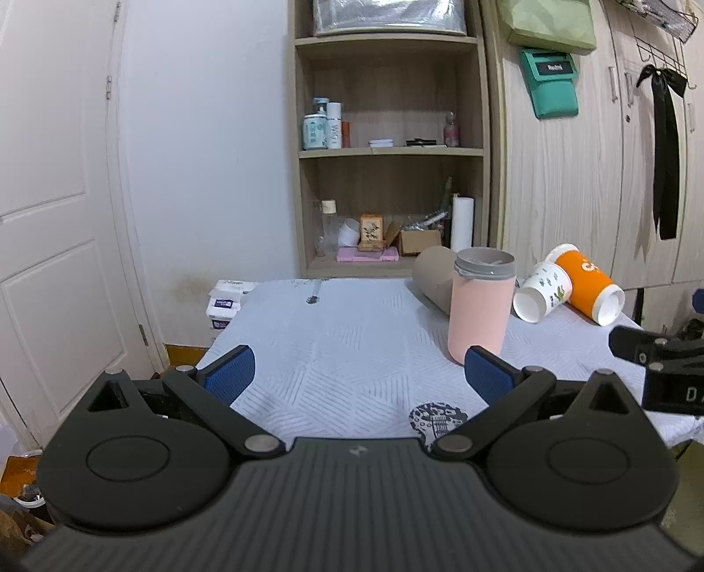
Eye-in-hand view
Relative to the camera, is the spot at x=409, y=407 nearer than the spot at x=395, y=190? Yes.
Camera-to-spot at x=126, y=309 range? 1.163m.
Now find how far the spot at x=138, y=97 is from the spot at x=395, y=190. 1.123m.
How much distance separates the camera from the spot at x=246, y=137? 1.069m.
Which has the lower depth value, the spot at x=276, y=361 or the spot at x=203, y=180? The spot at x=276, y=361.
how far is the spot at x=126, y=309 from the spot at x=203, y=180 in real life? 0.657m.
